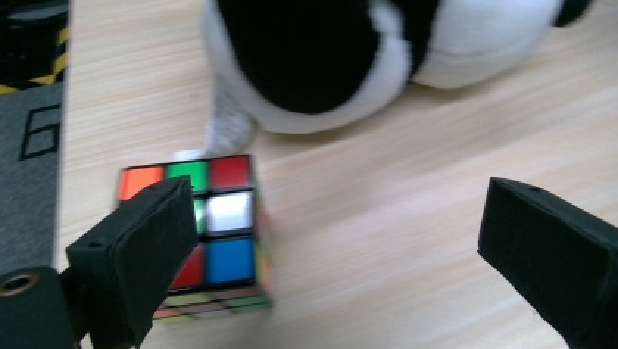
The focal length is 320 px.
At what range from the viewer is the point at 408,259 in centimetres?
17.3

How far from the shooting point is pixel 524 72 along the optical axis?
0.247m

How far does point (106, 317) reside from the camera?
62mm

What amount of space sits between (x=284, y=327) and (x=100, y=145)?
169 mm

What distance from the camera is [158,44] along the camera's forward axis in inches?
10.42

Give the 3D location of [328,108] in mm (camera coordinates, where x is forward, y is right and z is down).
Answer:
(163, 10, -34)

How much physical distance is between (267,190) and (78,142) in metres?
0.135

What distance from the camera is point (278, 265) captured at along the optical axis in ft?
0.562

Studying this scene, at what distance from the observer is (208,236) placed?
0.121m

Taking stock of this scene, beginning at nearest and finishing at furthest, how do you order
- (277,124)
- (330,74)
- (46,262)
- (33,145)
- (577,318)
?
(577,318) < (330,74) < (277,124) < (46,262) < (33,145)

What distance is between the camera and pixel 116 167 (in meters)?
0.204

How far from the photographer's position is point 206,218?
0.409 feet

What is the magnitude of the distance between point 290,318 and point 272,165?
9.1 cm

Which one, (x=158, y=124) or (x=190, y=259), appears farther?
(x=158, y=124)

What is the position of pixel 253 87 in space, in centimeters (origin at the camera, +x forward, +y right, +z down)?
(16.1, -2.8, -4.4)

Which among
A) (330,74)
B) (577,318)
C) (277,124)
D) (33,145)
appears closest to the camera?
(577,318)

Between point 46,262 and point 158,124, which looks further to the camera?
point 46,262

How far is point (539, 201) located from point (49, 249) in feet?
3.404

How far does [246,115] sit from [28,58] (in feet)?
4.738

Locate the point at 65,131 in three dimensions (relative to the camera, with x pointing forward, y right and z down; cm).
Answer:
(21.9, -16.8, -3.0)

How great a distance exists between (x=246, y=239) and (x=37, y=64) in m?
1.489

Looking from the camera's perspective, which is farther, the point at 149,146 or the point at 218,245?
the point at 149,146

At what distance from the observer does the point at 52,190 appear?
0.896m
